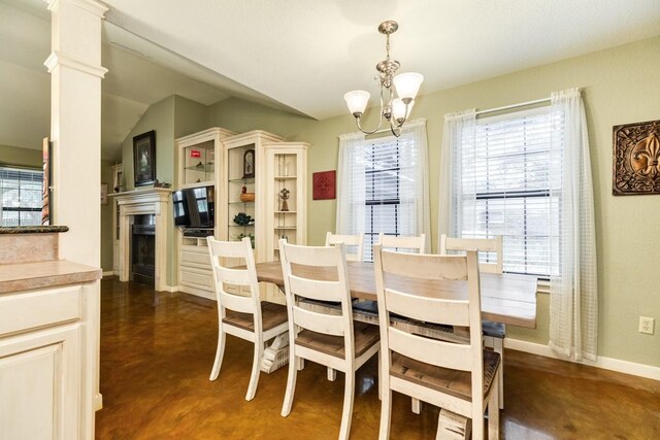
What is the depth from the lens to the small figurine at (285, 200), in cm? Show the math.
Edges: (284, 187), (284, 211)
Physical span parallel to the image plane ≈ 34.0 cm
Apparent span = 211 - 187 = 24 px
Focal length ≈ 290 px
Distance from the camera = focal length × physical span / apparent span = 290 × 34.0 / 24 = 410.8 cm
